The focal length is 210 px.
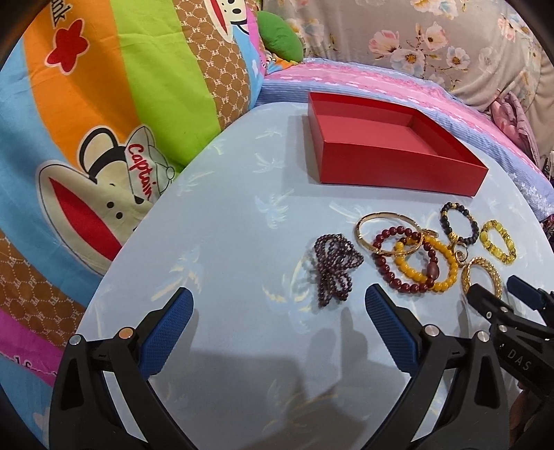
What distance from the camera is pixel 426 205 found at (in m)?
0.199

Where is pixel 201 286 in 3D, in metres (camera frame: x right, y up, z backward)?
(-0.056, -0.046, -0.146)

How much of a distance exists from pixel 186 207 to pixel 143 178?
0.365 feet

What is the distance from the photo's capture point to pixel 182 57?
225mm

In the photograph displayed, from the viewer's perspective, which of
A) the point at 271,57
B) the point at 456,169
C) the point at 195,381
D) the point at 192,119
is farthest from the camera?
the point at 271,57

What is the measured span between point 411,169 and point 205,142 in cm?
29.4

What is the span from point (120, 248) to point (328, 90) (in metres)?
0.548

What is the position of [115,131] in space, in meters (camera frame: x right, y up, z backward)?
(-0.203, 0.118, -0.191)

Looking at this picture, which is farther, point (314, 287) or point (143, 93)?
point (143, 93)

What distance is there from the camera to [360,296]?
5.44 inches

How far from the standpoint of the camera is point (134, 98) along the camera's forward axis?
18.1cm

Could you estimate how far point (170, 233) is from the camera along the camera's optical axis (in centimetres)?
18.1

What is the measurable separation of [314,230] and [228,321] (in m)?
0.102

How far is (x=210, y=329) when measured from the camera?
0.407 ft

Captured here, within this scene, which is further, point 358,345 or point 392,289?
point 392,289

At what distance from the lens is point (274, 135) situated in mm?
309

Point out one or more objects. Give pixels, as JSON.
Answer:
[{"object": "cartoon-print quilt", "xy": [87, 156]}]

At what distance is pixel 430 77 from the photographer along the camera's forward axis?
790 mm
